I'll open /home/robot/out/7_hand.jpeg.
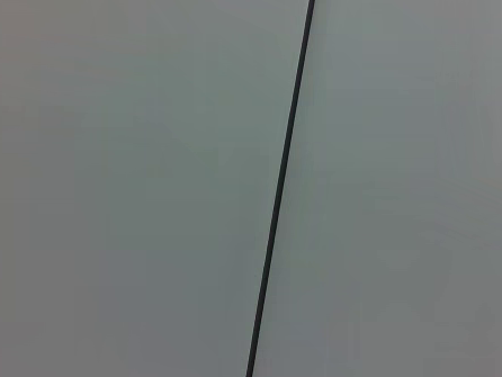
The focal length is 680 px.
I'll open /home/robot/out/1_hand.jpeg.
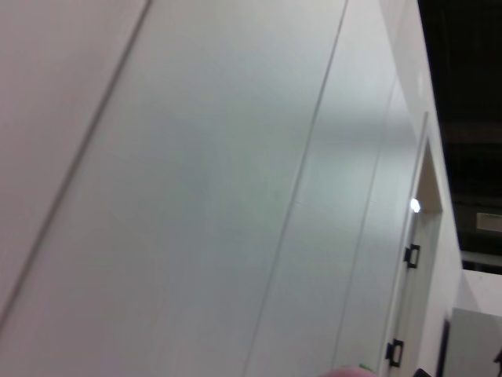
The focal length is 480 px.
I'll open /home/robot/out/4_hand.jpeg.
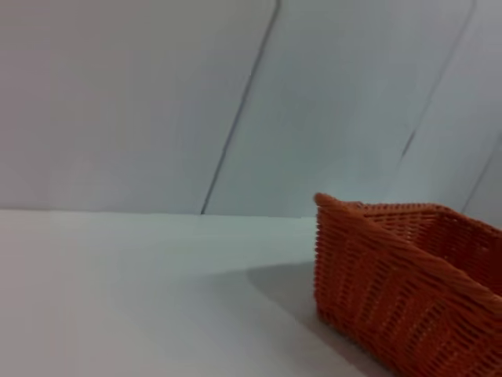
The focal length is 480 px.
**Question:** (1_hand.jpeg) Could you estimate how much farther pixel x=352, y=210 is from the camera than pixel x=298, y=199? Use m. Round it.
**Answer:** By about 0.19 meters.

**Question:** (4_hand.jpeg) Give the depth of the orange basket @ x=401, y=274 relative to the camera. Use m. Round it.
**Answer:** Looks like 0.36 meters.

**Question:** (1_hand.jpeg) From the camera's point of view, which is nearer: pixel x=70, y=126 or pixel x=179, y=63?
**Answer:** pixel x=70, y=126

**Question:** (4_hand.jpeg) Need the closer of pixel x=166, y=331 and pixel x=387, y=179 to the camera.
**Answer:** That's pixel x=166, y=331.

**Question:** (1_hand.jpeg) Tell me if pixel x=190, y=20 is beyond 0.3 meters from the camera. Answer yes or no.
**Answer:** yes

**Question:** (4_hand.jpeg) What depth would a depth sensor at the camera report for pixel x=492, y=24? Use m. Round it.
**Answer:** I'd estimate 0.73 meters.

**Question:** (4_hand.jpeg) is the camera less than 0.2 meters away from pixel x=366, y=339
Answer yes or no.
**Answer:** no

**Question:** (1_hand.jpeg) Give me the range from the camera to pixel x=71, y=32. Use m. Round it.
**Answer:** 0.28 meters or so.

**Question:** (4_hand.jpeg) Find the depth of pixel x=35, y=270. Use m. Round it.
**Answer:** Close to 0.37 meters.

